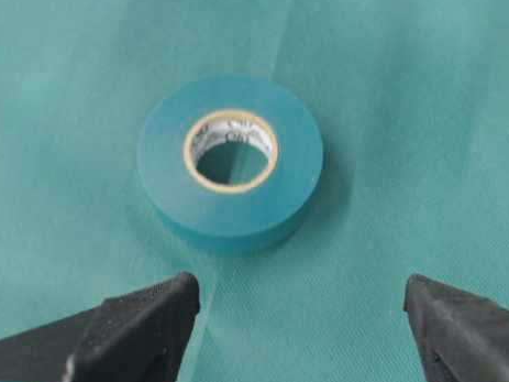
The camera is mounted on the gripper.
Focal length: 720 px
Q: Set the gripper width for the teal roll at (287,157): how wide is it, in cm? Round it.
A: 7
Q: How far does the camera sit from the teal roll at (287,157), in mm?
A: 279
